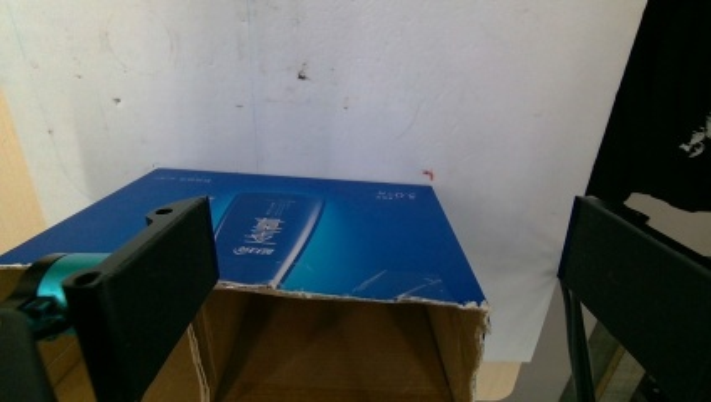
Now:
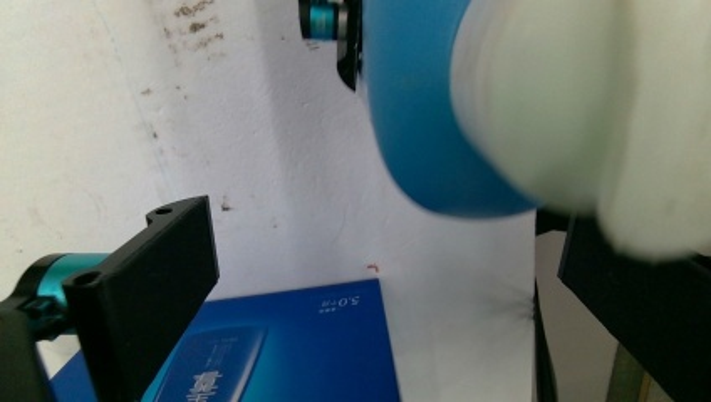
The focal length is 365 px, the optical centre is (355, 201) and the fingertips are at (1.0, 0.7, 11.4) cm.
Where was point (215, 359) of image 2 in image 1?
[274, 211]
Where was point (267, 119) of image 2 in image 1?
out of view
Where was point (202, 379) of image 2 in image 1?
[264, 221]
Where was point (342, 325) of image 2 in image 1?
[399, 212]
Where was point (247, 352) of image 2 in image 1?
[307, 213]
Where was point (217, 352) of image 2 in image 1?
[275, 207]
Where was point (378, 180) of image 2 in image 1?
[460, 81]
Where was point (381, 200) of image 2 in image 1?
[456, 104]
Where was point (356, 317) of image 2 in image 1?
[412, 208]
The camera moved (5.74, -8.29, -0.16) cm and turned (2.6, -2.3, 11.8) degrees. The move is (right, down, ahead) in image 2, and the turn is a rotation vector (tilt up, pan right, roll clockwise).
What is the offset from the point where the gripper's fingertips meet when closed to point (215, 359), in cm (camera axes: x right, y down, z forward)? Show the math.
Same point in image 1: (274, 211)
Lens distortion: small
Corrected for the turn = (274, 211) rotated by (-2.6, 2.3, -11.8) degrees = (294, 242)
Shift in y = 242 - 359 = -117 px
Pixels from centre = 242 - 201 = 41 px
Depth = (focal length · move down - pixels from centre · move ahead) / shift = (365 · (-8.29) - 41 · (-0.16)) / (-117) = (-3025.85 - (-6.56)) / (-117) = -3019.29 / (-117) = 25.8 cm
Right of the camera ≈ -10.0 cm
Down from the camera ≈ 11.3 cm
From the fingertips = (right, down, depth) - fingertips = (-10.0, 11.3, 25.8) - (1.0, 0.7, 11.4) = (-11.0, 10.6, 14.4) cm
Between the fingers? no
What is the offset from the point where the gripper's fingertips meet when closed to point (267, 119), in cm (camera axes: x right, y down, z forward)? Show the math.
Same point in image 1: out of view, so can't triangulate
Estimated depth ≈ 27.6 cm
Right of the camera = (x - centre x) · depth / focal length = (267 - 355) · 27.6 / 365 = -6.7 cm
Down from the camera = (y - centre y) · depth / focal length = (119 - 201) · 27.6 / 365 = -6.2 cm
From the fingertips = (right, down, depth) - fingertips = (-6.7, -6.2, 27.6) - (1.0, 0.7, 11.4) = (-7.7, -6.9, 16.2) cm
Between the fingers? no
